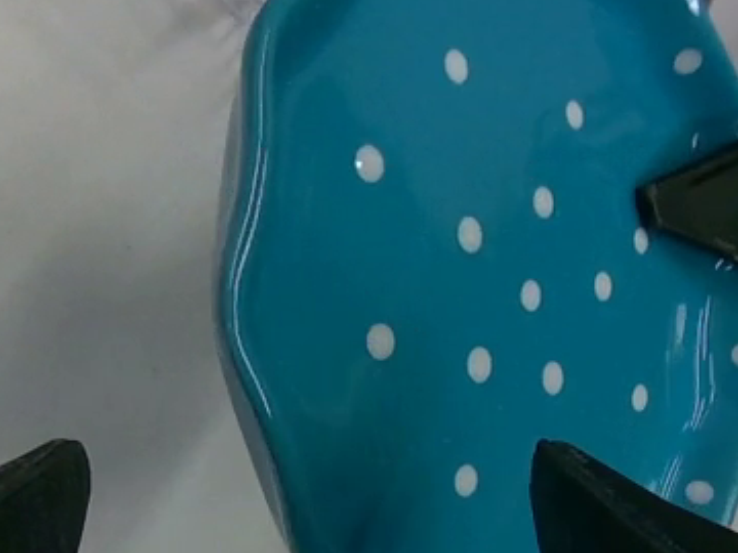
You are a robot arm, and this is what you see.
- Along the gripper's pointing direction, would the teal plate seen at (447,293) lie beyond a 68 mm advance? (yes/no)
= no
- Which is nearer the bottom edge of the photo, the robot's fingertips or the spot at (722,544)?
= the spot at (722,544)
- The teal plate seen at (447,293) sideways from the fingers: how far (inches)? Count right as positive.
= 1.2
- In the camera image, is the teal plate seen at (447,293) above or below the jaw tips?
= above
